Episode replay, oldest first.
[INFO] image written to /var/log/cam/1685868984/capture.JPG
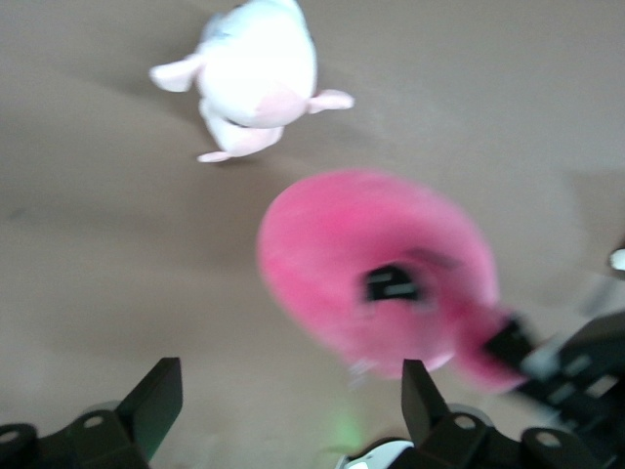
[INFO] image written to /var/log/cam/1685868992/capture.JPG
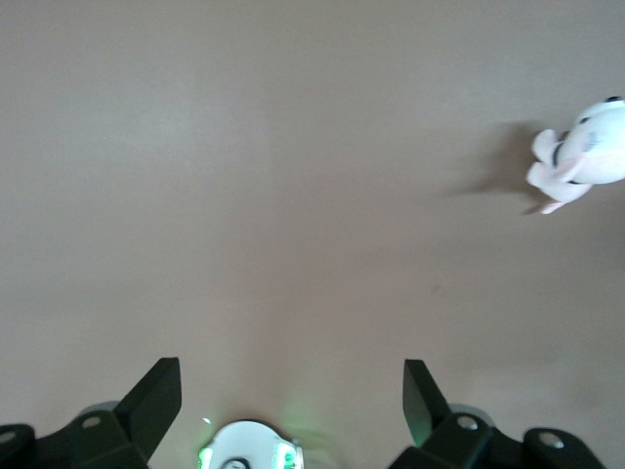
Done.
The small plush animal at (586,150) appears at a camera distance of 0.50 meters.
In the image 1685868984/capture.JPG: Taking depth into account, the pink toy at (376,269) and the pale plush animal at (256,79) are 0.19 meters apart.
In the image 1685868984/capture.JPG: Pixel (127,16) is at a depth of 0.40 meters.
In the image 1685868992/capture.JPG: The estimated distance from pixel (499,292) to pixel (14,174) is 0.89 meters.
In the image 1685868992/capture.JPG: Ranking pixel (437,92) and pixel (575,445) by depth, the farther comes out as pixel (437,92).
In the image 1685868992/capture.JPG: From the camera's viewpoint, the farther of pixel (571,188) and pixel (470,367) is pixel (470,367).
